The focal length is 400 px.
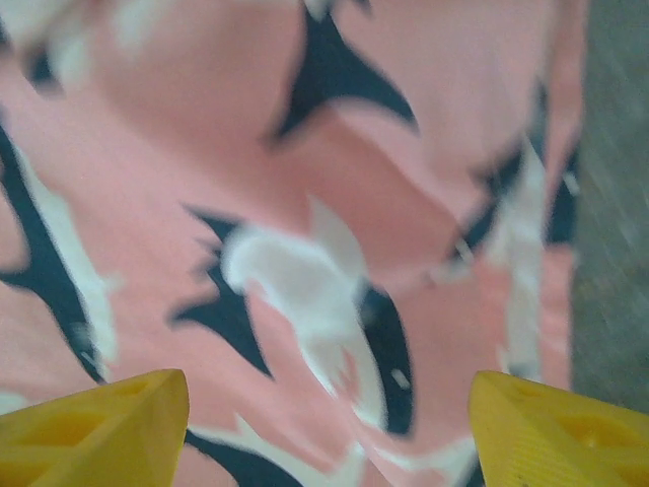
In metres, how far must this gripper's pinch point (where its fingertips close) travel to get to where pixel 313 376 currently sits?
0.100

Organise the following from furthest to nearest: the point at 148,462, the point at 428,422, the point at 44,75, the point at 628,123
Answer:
the point at 428,422
the point at 44,75
the point at 628,123
the point at 148,462

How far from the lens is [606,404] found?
0.072 m

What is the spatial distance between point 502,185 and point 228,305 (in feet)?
0.413

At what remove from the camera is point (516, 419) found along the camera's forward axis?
0.072 meters

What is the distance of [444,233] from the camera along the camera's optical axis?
152 mm

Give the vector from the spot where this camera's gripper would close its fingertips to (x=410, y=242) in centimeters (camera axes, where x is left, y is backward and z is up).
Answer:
(-3.2, -6.3, 3.4)

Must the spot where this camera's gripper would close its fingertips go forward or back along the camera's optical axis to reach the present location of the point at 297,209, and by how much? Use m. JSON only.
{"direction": "forward", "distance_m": 0.066}

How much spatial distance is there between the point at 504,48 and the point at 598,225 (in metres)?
0.071

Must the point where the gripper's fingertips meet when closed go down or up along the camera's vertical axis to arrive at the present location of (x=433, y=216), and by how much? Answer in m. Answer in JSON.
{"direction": "up", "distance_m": 0.044}

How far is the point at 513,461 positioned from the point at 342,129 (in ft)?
0.371

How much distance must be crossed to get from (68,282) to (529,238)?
21.0 centimetres

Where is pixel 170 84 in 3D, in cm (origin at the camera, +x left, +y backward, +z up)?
(6.0, -15.0, 5.9)

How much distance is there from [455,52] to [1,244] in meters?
0.221

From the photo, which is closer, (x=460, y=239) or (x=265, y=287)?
(x=460, y=239)

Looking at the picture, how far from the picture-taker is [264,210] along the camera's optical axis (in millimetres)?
162

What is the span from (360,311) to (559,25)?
0.124m

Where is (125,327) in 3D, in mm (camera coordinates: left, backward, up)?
(102, -198, -44)

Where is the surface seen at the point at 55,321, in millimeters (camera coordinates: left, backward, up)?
(142, -204, -42)

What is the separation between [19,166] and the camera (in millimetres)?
175

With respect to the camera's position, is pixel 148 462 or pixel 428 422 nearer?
pixel 148 462

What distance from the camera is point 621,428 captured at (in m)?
0.066

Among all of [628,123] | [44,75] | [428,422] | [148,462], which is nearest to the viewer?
[148,462]

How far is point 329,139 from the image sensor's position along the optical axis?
0.484ft

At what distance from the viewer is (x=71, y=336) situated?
20.5cm

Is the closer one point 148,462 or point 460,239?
point 148,462

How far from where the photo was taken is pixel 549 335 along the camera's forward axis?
6.30 inches
